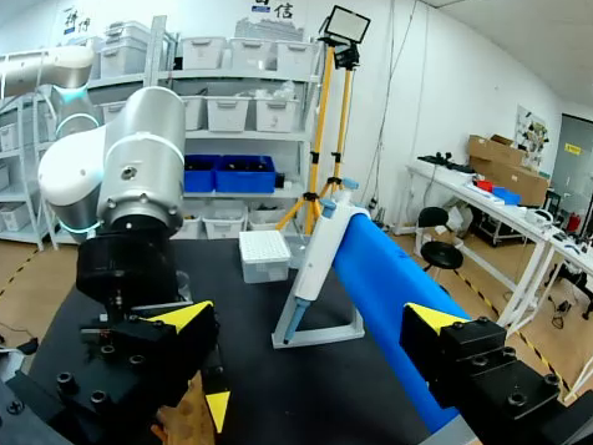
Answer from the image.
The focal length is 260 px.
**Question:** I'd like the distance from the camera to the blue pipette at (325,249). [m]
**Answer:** 0.28

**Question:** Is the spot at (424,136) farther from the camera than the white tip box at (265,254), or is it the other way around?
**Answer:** spot at (424,136)

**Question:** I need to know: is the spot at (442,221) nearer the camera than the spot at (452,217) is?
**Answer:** Yes

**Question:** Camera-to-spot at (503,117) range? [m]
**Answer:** 2.63

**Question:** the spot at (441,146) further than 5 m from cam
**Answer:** No

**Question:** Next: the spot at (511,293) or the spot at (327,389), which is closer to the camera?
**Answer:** spot at (327,389)

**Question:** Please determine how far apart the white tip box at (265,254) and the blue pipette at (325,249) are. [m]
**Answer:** 0.31

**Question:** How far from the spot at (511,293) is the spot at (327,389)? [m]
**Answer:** 2.28

